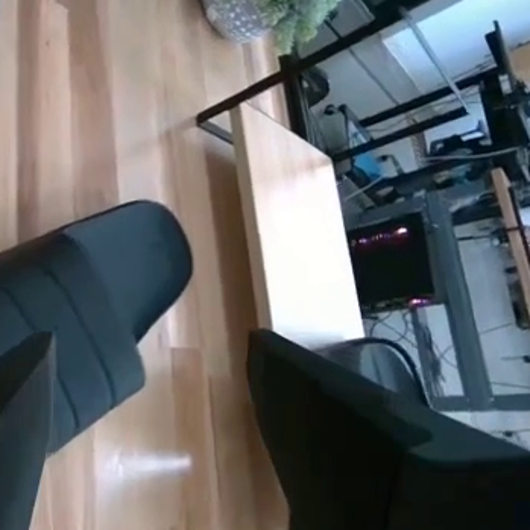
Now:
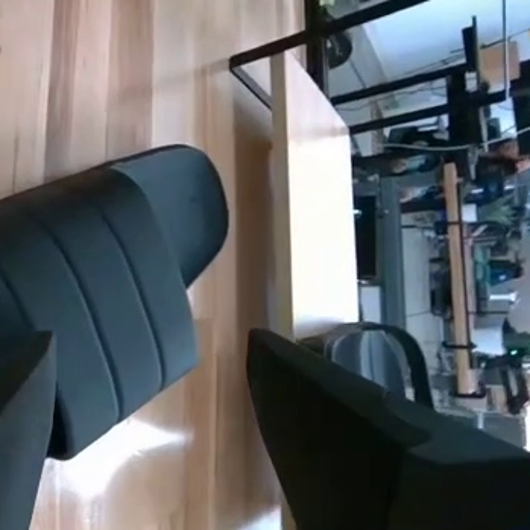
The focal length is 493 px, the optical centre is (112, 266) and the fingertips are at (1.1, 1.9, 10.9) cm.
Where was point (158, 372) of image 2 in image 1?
[108, 394]
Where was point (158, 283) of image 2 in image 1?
[101, 319]
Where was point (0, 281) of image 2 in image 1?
out of view
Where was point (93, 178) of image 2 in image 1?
[43, 240]
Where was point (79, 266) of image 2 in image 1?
[30, 313]
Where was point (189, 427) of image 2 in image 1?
[183, 453]
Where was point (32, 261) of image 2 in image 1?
out of view
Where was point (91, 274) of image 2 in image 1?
[40, 318]
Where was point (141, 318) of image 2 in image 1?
[88, 353]
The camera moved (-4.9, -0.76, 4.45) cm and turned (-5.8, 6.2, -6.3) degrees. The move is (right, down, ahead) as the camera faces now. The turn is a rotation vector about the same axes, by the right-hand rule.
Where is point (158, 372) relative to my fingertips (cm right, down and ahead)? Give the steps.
Same point in image 1: (108, 394)
Lens distortion: small
Corrected for the turn = (108, 394) rotated by (5.8, -6.2, 6.3) degrees = (44, 339)
Disparity in x = 44 − 158 = -114 px
Pixels from centre = 44 − 112 = -68 px
Depth = (focal length × move right − pixels from centre × move ahead) ÷ disparity = (493 × (-4.9) − (-68) × 4.45) ÷ (-114) = (-2415.7 − (-302.6)) ÷ (-114) = -2113.1 ÷ (-114) = 18.5 cm
Right of the camera = (x − centre x) × depth ÷ focal length = (158 − 112) × 18.5 ÷ 493 = 1.7 cm
Down from the camera = (y − centre y) × depth ÷ focal length = (372 − 266) × 18.5 ÷ 493 = 4.0 cm
From the fingertips = (right, down, depth) − fingertips = (1.7, 4.0, 18.5) − (1.1, 1.9, 10.9) = (0.6, 2.1, 7.6) cm
Is that point where the fingertips would close? no
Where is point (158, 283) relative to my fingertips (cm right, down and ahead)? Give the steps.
Same point in image 1: (101, 319)
Lens distortion: small
Corrected for the turn = (101, 319) rotated by (5.8, -6.2, 6.3) degrees = (45, 265)
Disparity in x = 45 − 158 = -113 px
Pixels from centre = 45 − 112 = -67 px
Depth = (focal length × move right − pixels from centre × move ahead) ÷ disparity = (493 × (-4.9) − (-67) × 4.45) ÷ (-113) = (-2415.7 − (-298.15)) ÷ (-113) = -2117.55 ÷ (-113) = 18.7 cm
Right of the camera = (x − centre x) × depth ÷ focal length = (158 − 112) × 18.7 ÷ 493 = 1.7 cm
Down from the camera = (y − centre y) × depth ÷ focal length = (283 − 266) × 18.7 ÷ 493 = 0.6 cm
From the fingertips = (right, down, depth) − fingertips = (1.7, 0.6, 18.7) − (1.1, 1.9, 10.9) = (0.6, -1.3, 7.8) cm
Is that point where the fingertips would close? no
